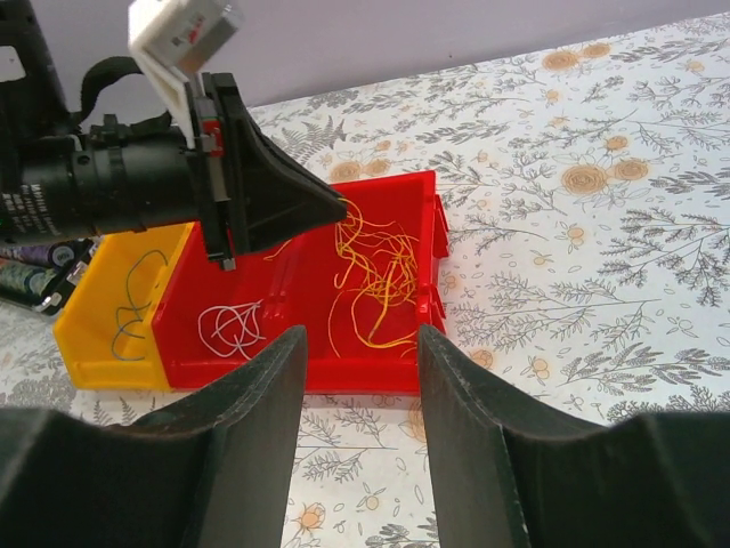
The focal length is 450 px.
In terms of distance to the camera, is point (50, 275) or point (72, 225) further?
point (50, 275)

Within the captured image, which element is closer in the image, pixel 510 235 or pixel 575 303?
pixel 575 303

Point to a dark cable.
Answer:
[135, 306]

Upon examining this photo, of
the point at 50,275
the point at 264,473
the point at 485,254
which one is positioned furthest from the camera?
the point at 50,275

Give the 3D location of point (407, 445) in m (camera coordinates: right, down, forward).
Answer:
(0.032, 0.125, 0.336)

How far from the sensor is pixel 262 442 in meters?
0.088

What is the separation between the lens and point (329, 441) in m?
0.358

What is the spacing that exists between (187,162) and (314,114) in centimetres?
44.5

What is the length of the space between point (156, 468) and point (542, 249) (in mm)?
394

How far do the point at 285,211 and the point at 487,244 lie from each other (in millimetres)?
204

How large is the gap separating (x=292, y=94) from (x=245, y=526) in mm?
689

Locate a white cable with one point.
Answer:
[228,328]

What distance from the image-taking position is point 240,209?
0.267 m

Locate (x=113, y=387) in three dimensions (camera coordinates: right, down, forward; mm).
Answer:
(-241, 104, 426)

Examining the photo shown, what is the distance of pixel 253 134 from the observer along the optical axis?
9.76 inches

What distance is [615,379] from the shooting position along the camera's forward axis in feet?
1.038

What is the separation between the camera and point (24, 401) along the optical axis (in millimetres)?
495

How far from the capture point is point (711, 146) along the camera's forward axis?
15.75 inches

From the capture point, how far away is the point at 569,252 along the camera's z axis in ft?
1.262

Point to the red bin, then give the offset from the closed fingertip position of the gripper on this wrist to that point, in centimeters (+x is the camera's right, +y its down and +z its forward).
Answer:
(342, 371), offset (-1.6, 5.1, 19.3)
